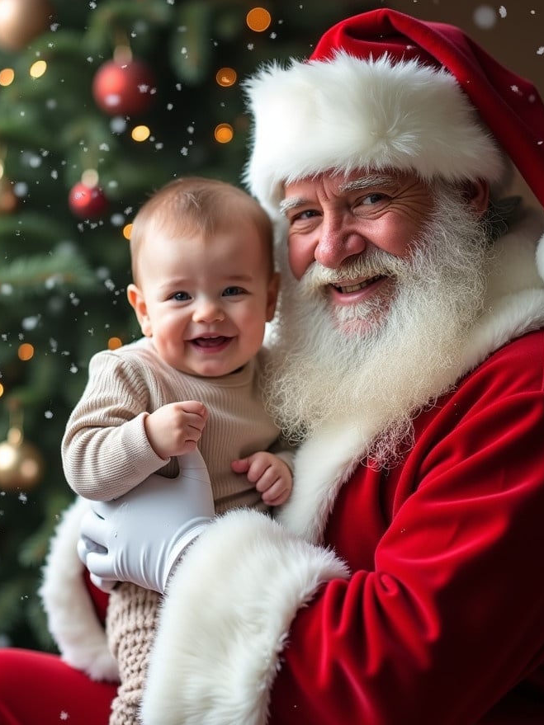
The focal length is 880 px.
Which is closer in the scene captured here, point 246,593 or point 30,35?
point 246,593

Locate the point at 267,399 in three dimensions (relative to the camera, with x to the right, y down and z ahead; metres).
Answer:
(-0.01, 0.08, 1.87)

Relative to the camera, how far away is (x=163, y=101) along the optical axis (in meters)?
2.69

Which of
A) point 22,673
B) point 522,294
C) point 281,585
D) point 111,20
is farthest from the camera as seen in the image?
point 111,20

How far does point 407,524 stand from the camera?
4.60ft

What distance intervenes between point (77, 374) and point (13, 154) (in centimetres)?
76

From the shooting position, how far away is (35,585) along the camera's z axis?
2.99 metres

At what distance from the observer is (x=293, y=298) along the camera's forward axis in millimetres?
1915

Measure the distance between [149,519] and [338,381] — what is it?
482 millimetres

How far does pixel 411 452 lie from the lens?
5.17ft

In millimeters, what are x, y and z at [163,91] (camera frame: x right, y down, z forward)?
(-337, -839, 2689)

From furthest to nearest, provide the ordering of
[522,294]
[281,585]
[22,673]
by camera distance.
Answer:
1. [22,673]
2. [522,294]
3. [281,585]

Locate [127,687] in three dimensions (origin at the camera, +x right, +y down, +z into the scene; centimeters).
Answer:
(-27, 60, 162)

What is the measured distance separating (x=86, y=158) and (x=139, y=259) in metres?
1.00

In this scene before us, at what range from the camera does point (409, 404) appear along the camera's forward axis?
5.43 feet

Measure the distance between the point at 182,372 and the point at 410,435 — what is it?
1.56 feet

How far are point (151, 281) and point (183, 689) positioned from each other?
0.78 meters

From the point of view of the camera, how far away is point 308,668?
1.32m

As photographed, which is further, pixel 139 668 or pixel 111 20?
pixel 111 20

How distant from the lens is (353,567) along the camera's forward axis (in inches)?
65.0

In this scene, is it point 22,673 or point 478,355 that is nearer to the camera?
point 478,355

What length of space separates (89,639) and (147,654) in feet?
1.16

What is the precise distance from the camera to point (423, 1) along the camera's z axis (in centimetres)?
300
